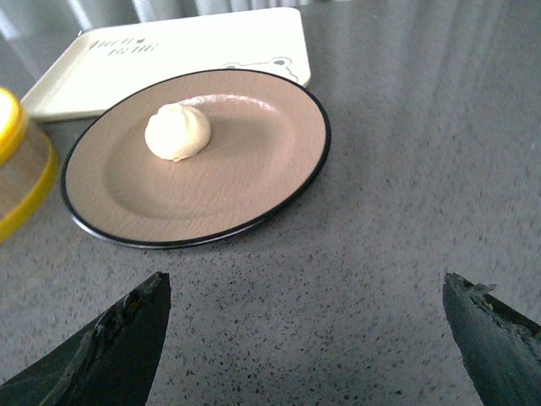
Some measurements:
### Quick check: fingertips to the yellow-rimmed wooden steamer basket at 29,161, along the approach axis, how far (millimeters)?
212

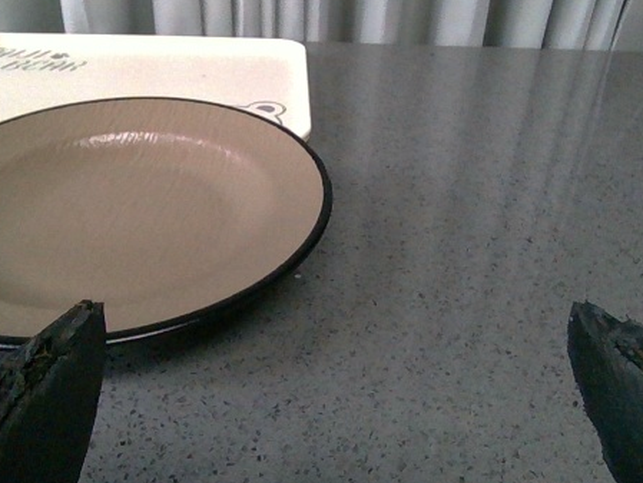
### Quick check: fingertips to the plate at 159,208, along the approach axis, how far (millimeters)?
195

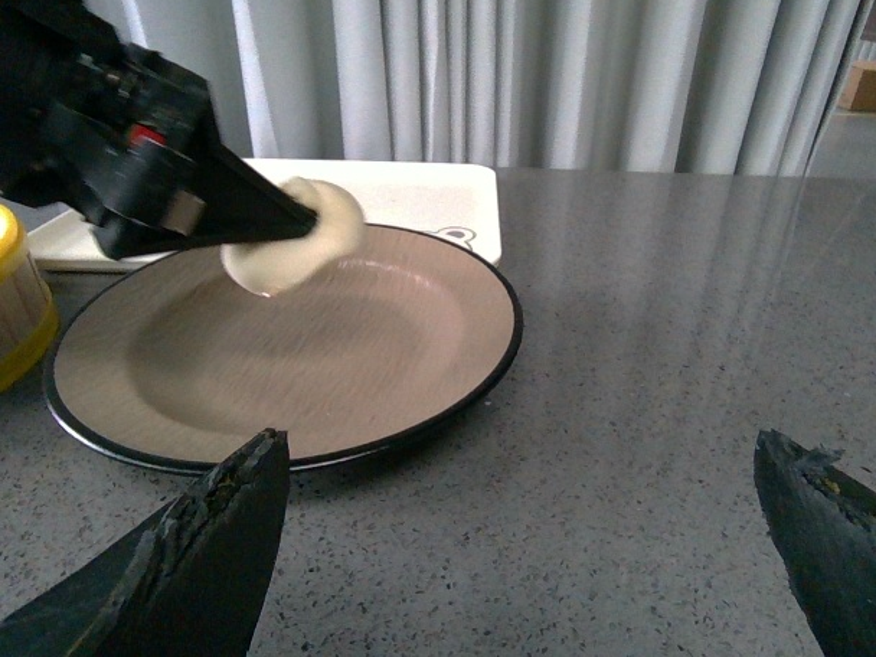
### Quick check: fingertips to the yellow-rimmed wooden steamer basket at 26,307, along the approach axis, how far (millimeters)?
208

